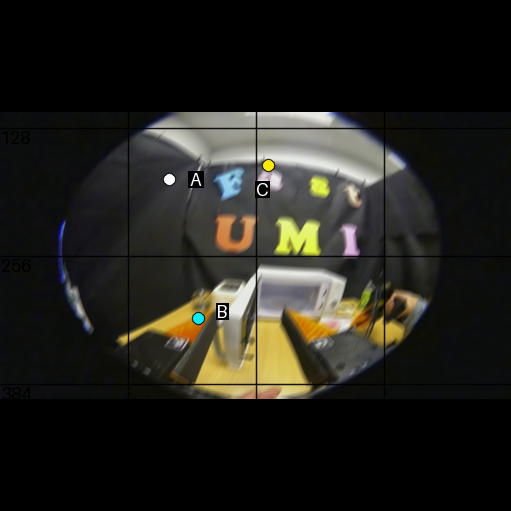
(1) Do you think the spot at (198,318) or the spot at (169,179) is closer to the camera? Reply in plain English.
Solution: The spot at (198,318) is in front.
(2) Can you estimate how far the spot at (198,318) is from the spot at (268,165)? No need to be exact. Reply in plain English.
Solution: Roughly 1237mm in a straight line.
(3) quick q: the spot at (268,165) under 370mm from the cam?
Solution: no
